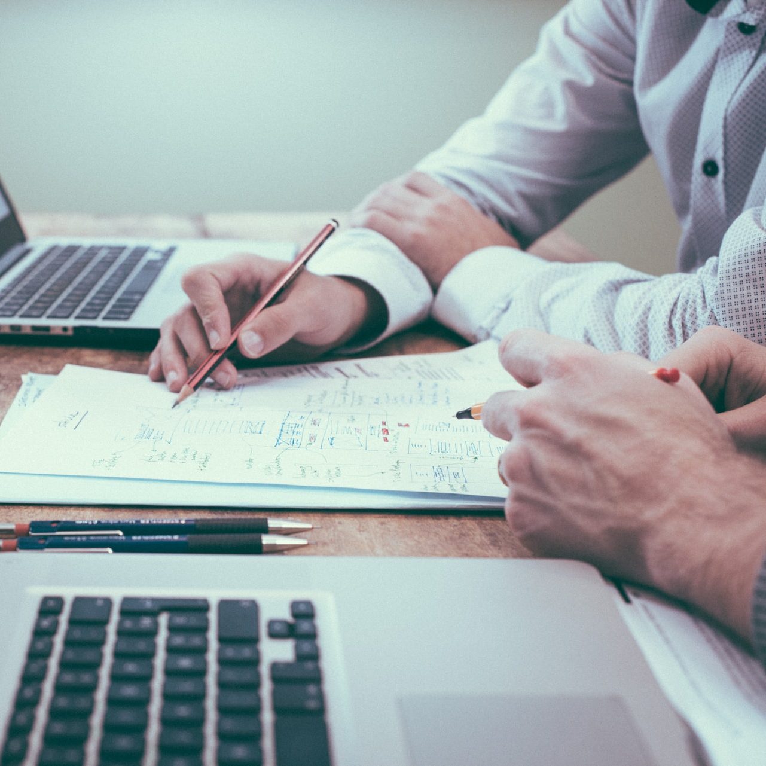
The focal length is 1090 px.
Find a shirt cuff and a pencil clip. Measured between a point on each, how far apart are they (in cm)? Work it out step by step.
Shirt cuff: at (378, 275), depth ≈ 74.5 cm
Pencil clip: at (78, 550), depth ≈ 50.5 cm
Gap in the image plane ≈ 20.5 cm
Depth gap = 74.5 - 50.5 = 24.0 cm
Distance = √(gap in the image plane² + depth gap²) = √(20.5² + 24.0²) = 31.6 cm
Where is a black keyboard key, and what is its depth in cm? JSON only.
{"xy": [162, 605], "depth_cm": 45.9}
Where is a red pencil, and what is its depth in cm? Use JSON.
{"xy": [256, 310], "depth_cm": 66.3}
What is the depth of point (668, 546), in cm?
48.8
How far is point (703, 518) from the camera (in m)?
0.489
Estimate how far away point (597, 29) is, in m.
0.871
